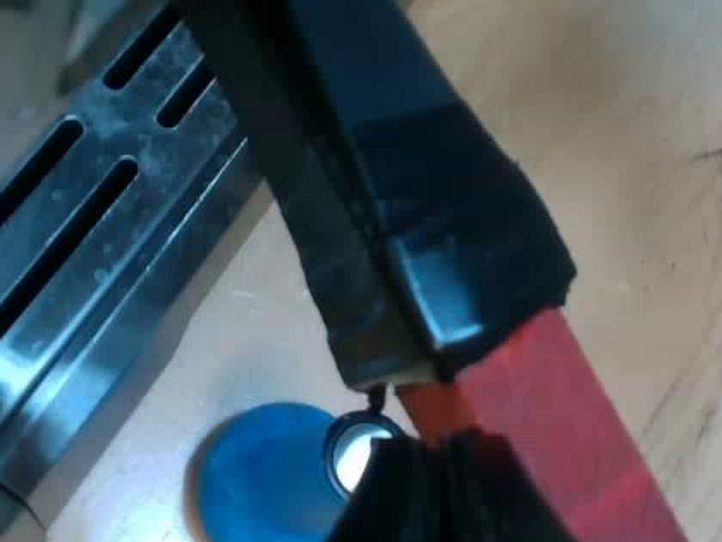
Can you tell if the surface at (165, 145) is more than 0.1 m away from the camera?
A) No
B) Yes
=> B) Yes
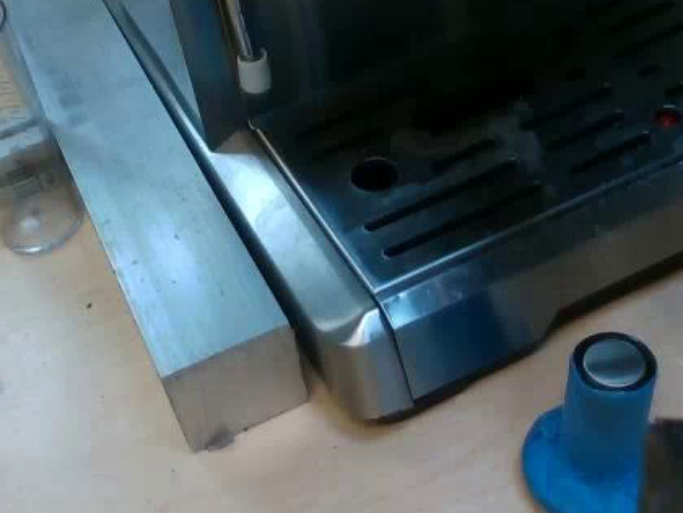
Can you tell if the surface at (539, 435) is more than 0.25 m away from the camera?
A) Yes
B) No
=> A) Yes
